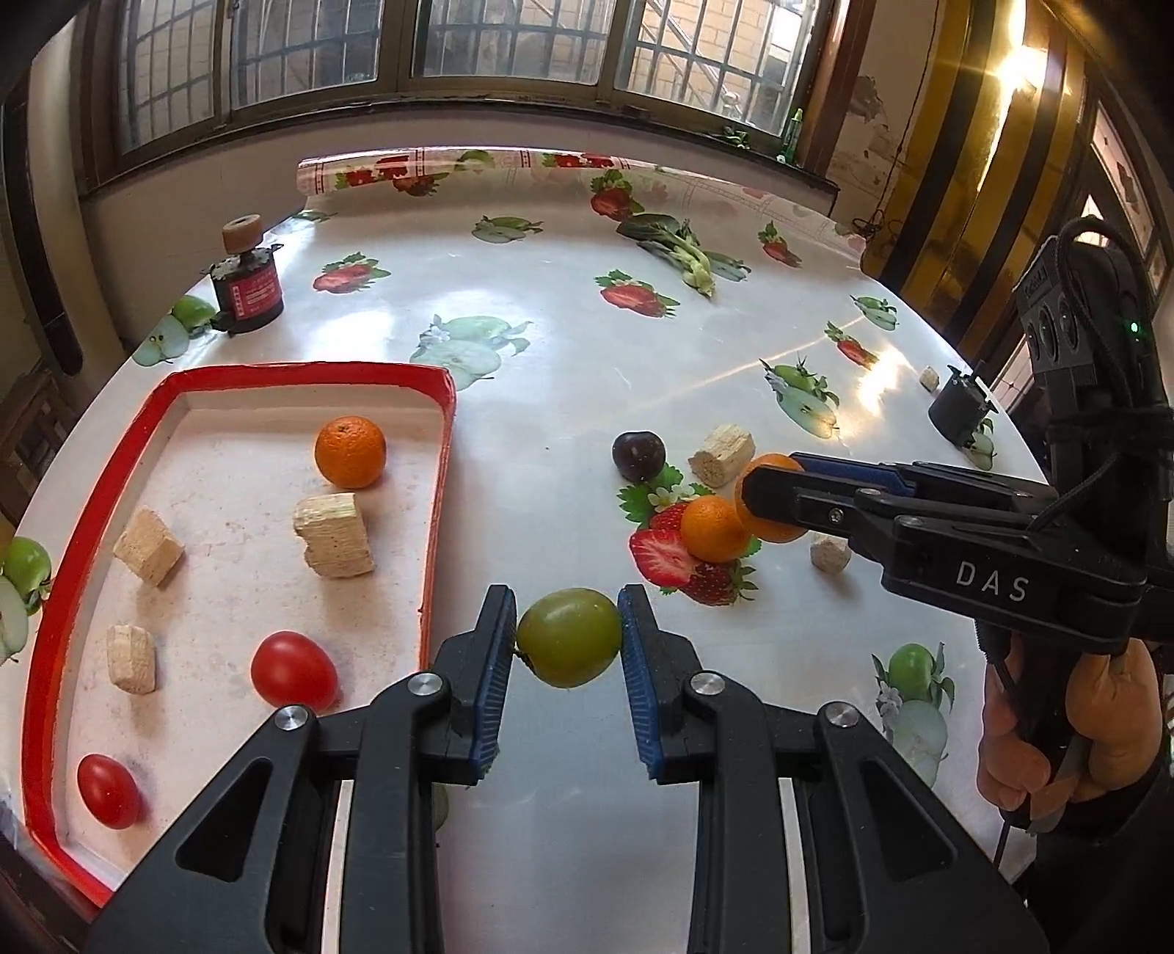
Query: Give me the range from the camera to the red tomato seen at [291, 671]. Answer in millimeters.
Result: 128 millimeters
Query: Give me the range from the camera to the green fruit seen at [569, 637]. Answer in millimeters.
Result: 104 millimeters
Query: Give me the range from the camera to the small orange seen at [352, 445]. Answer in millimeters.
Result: 194 millimeters
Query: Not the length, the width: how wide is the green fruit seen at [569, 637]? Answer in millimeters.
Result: 27 millimeters
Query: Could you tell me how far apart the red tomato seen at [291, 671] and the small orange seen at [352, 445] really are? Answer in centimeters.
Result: 10.6 centimeters
